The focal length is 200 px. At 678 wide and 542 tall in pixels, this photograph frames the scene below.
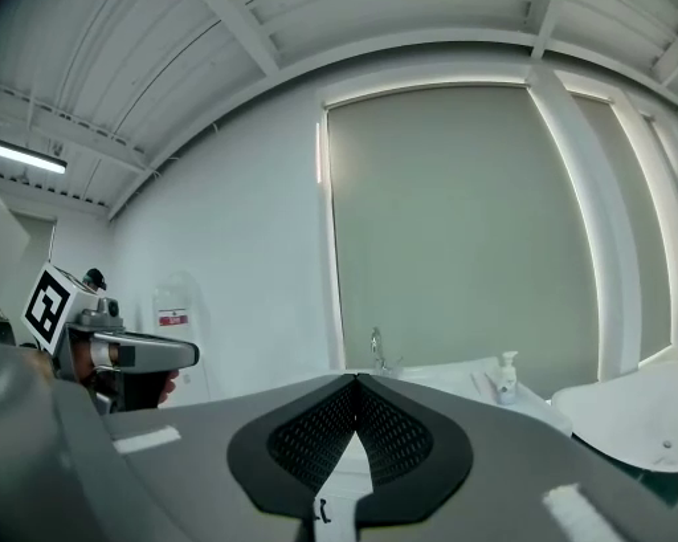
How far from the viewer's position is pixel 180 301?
120.4 cm

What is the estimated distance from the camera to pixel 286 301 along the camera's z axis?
101.8 centimetres

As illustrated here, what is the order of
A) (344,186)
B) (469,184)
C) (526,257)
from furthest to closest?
(344,186) > (469,184) > (526,257)

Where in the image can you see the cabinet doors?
[322,508]

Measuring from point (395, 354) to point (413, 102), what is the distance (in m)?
1.607

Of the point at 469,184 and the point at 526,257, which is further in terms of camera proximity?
the point at 469,184

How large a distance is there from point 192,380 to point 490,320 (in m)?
1.836

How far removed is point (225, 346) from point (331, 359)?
715mm

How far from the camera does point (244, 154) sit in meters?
1.292

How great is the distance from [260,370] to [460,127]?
74.22 inches

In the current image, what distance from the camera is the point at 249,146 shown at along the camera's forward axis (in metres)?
1.286

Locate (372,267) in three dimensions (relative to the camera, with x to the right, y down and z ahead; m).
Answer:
(0.178, -0.022, 1.047)

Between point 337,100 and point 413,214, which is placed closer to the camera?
point 413,214

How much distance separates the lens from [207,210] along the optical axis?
135.2cm

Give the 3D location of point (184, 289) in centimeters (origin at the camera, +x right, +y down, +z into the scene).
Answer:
(-110.6, 12.3, 126.0)

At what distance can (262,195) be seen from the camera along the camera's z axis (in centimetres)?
116.7

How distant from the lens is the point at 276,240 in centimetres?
108.6

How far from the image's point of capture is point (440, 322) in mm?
900
